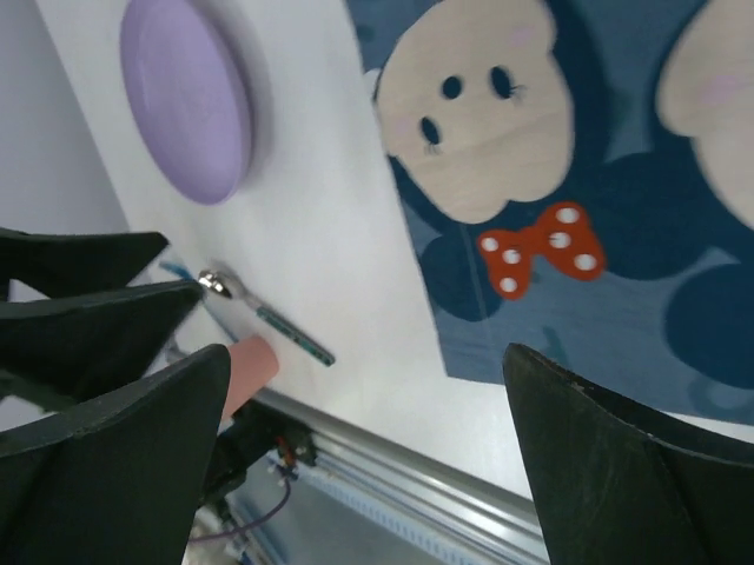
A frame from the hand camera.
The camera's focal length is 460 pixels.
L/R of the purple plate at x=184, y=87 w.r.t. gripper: Left.
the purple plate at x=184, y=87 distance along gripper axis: 37.4 centimetres.
